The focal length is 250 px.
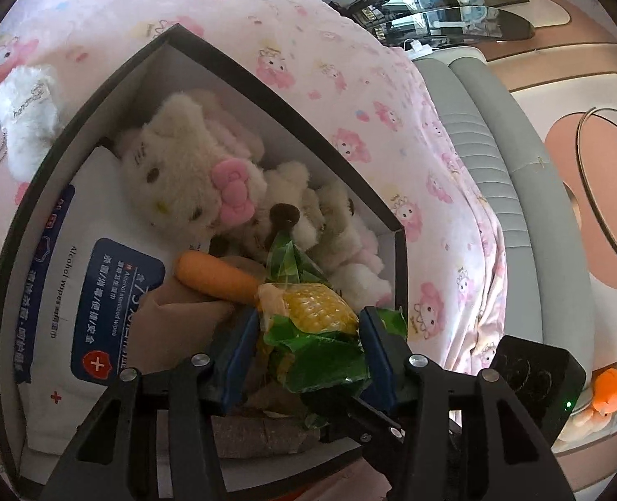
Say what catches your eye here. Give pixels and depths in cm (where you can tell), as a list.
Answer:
- carrot (216, 278): 13.0 cm
- wipes pack (73, 292)

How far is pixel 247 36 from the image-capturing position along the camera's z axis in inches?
9.94

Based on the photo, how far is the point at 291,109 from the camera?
15.7cm

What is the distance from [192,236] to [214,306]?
0.040m

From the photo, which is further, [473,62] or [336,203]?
[473,62]

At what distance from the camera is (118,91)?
3.10 inches

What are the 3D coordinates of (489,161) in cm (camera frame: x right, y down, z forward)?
(58.3, -28.3, 62.5)

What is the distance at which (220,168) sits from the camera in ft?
0.361

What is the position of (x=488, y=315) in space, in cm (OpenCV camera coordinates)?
(41.7, 15.1, 46.6)

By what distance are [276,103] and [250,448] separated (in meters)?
0.224

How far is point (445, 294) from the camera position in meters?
0.375

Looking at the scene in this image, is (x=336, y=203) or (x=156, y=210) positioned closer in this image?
(x=156, y=210)

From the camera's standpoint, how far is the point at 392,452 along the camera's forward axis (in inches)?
3.05

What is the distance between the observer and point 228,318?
13.6cm

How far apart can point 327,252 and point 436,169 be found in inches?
18.79

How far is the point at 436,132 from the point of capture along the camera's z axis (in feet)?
2.151

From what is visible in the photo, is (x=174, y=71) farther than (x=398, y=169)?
No

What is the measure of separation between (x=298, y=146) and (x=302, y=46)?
39.2 centimetres
